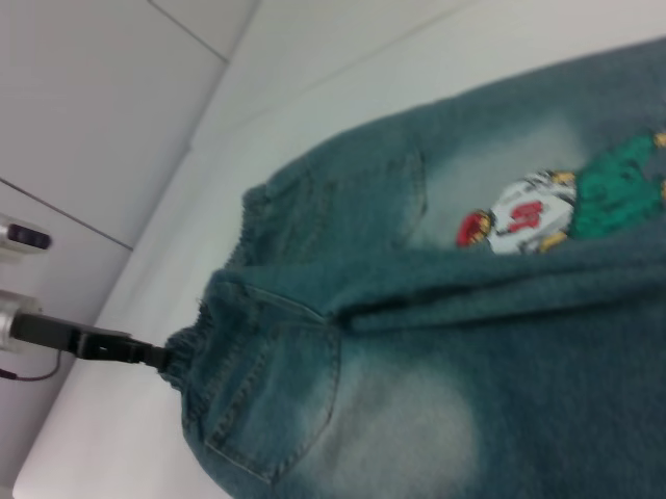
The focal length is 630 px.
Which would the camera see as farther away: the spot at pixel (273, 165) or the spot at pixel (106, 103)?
the spot at pixel (106, 103)
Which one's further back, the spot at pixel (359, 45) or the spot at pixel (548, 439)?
the spot at pixel (359, 45)
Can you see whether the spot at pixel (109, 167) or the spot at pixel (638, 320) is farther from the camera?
the spot at pixel (109, 167)
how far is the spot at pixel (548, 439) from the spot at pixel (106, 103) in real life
92.6 centimeters
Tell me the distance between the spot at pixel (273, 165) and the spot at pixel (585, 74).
41.9 centimeters
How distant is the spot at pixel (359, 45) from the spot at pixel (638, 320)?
52.3 centimeters
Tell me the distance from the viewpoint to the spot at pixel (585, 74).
40.1 centimeters
